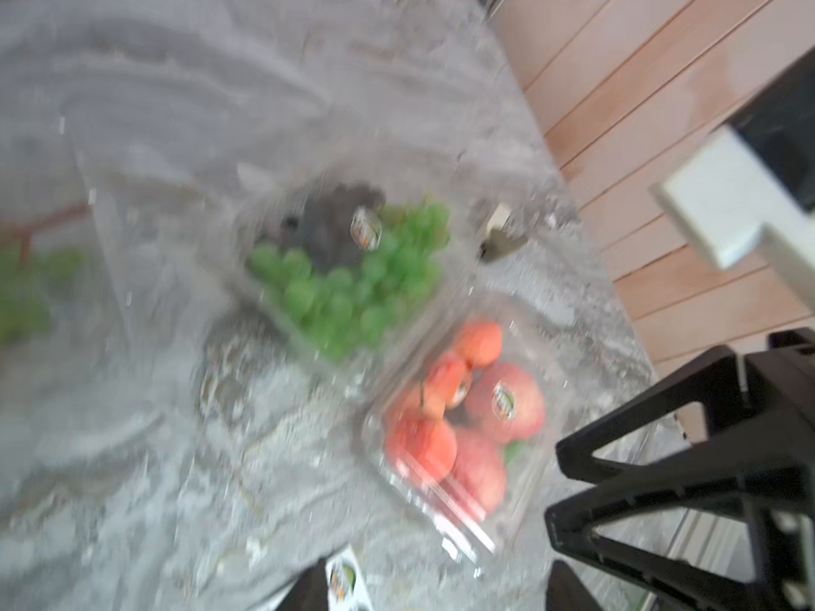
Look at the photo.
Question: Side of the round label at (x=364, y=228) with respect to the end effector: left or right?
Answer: For the round label at (x=364, y=228), it's left.

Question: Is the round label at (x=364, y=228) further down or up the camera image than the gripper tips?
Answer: In the camera image, the round label at (x=364, y=228) appears further up.

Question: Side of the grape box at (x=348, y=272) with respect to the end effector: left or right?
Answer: For the grape box at (x=348, y=272), it's left.

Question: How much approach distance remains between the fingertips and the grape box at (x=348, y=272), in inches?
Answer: Something like 8.2 inches.

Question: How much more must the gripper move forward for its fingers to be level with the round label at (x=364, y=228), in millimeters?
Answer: 213 millimeters ahead.

